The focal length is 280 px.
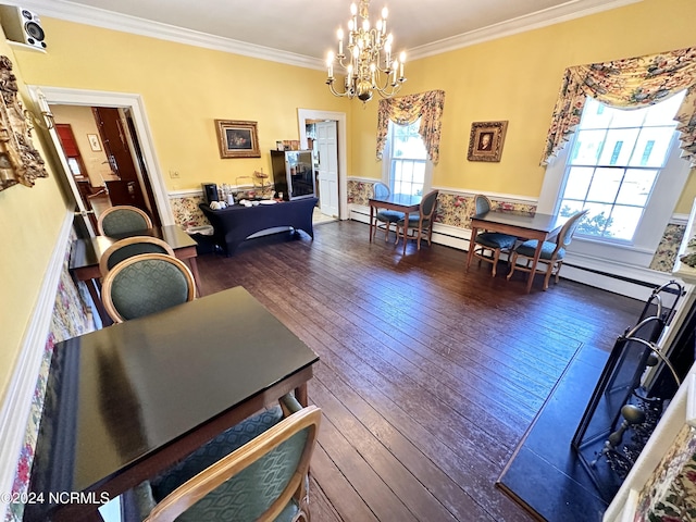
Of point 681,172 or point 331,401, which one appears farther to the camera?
point 681,172

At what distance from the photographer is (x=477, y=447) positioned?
154 centimetres

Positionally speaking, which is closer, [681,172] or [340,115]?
[681,172]

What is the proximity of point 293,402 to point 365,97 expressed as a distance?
237 cm

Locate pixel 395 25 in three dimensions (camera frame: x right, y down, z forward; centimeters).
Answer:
(55, -276, 329)

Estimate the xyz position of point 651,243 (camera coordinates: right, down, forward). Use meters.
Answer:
(2.99, -0.18, 2.77)

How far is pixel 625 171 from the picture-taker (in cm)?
284

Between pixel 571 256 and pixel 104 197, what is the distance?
32.7 ft

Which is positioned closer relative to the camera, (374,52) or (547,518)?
(547,518)

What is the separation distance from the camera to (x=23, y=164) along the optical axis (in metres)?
1.39

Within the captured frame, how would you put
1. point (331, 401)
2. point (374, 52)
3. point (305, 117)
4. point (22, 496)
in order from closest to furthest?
1. point (22, 496)
2. point (331, 401)
3. point (374, 52)
4. point (305, 117)

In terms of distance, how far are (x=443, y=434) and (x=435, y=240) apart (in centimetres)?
348

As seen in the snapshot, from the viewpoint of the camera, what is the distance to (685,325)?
4.44 feet

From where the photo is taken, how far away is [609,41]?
2.70m

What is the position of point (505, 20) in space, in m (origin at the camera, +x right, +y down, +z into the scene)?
(1.76, -2.70, 3.15)

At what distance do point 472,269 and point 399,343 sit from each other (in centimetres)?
192

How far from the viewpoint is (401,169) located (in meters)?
4.91

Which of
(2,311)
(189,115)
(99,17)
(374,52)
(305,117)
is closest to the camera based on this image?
(2,311)

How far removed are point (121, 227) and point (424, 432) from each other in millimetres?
3144

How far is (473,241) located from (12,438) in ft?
12.3

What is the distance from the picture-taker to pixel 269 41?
383 cm

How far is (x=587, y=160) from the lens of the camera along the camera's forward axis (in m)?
3.06

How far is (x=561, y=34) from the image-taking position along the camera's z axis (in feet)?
9.68
